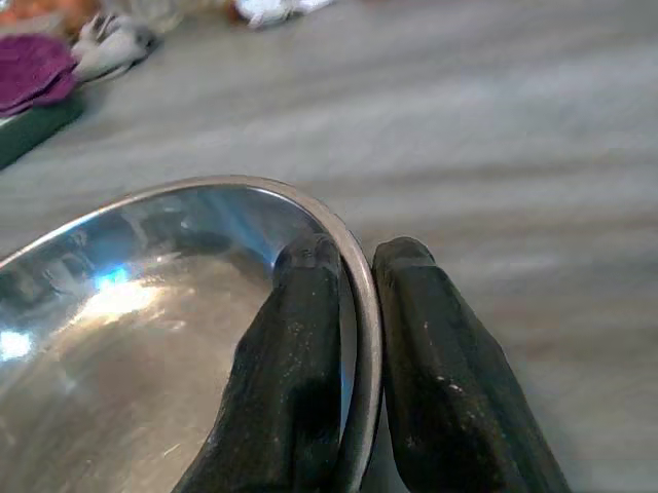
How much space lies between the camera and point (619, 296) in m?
0.11

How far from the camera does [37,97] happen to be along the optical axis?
0.32 m

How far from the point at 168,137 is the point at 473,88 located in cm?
19.2

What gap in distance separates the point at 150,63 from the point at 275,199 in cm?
37.7

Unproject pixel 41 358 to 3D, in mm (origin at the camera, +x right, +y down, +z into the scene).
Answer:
(-111, 45, 159)

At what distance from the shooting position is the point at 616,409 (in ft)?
0.30

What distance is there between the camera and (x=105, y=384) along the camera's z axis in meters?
0.14

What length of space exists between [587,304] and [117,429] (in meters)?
0.14

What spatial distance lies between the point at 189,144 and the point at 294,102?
71 mm

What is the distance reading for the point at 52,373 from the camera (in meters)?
0.15

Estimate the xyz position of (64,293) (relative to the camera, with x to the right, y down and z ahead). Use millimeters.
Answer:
(-108, 21, 169)

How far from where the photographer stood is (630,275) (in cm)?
11.2

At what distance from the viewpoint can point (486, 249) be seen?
0.432ft

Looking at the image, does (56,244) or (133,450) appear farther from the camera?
(56,244)

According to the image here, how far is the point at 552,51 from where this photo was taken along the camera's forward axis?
8.97 inches

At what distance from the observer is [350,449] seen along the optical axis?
0.221 ft

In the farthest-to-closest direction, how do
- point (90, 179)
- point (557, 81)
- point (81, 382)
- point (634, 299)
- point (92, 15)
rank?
point (92, 15)
point (90, 179)
point (557, 81)
point (81, 382)
point (634, 299)

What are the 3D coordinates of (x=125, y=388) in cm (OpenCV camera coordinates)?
(-6.9, 5.0, 14.0)

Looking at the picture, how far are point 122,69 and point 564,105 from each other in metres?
0.41

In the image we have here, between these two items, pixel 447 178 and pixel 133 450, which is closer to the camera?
pixel 133 450

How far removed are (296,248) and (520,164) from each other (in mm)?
110

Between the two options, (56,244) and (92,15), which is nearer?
(56,244)

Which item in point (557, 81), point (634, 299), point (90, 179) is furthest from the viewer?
point (90, 179)
